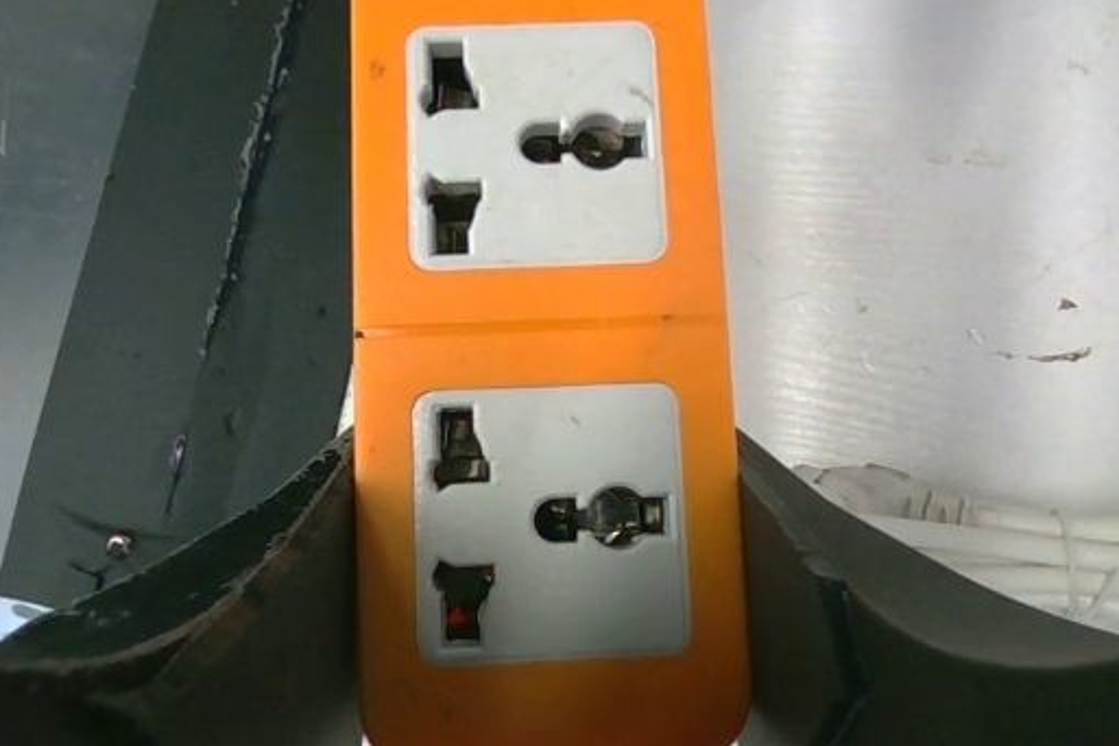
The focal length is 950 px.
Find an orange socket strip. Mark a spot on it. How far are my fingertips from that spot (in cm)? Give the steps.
Where the fingertips would meet: pixel (554, 451), depth ~ 14.9 cm
Orange socket strip: pixel (537, 199), depth ~ 12.7 cm
Forward = object depth - fingertip depth = 12.7 - 14.9 = -2.2 cm
Right of the fingertips ~ -0.2 cm
Down from the fingertips ~ -3.6 cm
Total distance = sqrt(forward**2 + right**2 + down**2) = sqrt((-2.2)**2 + (-0.2)**2 + (-3.6)**2) = 4.2 cm
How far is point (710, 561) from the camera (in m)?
0.120
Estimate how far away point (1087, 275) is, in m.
0.288
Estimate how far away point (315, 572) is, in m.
0.101
